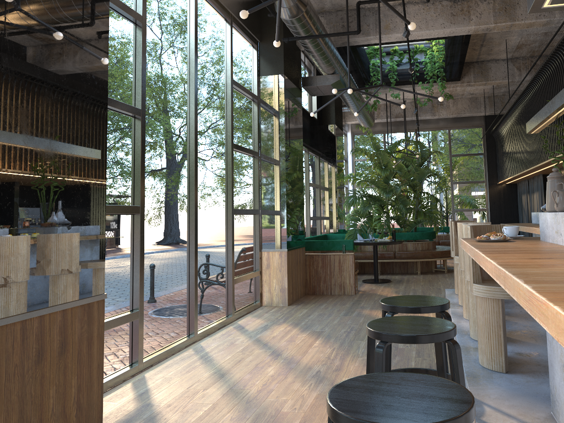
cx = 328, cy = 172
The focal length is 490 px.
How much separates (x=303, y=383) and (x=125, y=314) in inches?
58.4

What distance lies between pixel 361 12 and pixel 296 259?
3.94 metres

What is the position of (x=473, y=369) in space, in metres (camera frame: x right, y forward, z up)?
(0.99, 3.33, -1.34)

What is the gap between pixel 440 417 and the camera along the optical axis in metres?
1.22

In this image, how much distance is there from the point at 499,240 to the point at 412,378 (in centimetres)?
127

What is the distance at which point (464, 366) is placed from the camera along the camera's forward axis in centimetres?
340

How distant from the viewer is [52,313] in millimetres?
2558

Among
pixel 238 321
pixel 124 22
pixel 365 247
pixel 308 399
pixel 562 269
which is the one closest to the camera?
pixel 562 269

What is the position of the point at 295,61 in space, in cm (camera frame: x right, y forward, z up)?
(-53, 773, 174)

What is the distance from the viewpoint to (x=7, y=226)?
231cm

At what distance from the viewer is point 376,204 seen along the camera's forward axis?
10560 mm

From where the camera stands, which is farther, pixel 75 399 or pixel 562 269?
pixel 75 399

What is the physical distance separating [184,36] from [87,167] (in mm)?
2583

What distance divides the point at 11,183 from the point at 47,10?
0.96 meters

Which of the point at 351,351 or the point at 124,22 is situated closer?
the point at 124,22

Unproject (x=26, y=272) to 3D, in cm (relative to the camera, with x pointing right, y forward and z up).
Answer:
(-149, 241, -50)

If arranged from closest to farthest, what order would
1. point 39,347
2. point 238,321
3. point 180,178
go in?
point 39,347 < point 180,178 < point 238,321

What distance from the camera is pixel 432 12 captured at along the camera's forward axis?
7430 mm

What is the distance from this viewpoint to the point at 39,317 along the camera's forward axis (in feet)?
8.12

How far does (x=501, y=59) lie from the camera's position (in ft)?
34.0

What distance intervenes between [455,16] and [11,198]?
655 centimetres

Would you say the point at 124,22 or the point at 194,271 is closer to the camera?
the point at 124,22

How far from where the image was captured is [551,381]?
101 inches
